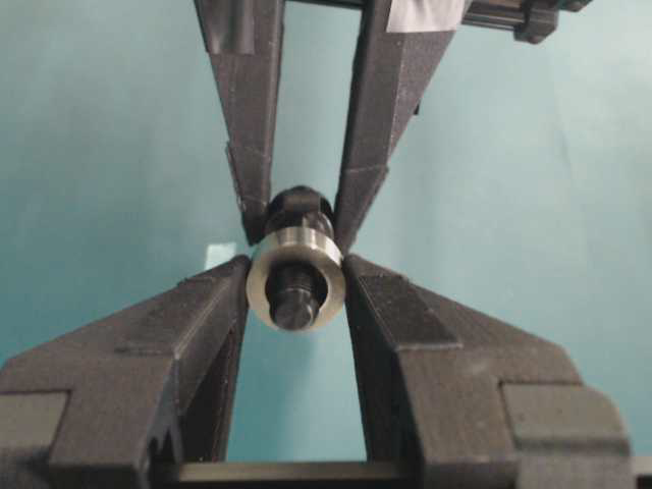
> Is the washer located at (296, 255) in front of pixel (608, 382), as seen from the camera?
yes
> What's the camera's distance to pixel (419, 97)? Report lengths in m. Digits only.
0.172
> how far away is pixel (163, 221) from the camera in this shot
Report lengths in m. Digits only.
0.291
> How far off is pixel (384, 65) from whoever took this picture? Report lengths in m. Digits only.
0.170
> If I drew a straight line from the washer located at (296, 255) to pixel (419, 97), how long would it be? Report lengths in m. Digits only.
0.054
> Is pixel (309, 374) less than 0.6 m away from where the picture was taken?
yes
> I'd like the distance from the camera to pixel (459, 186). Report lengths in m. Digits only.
0.347
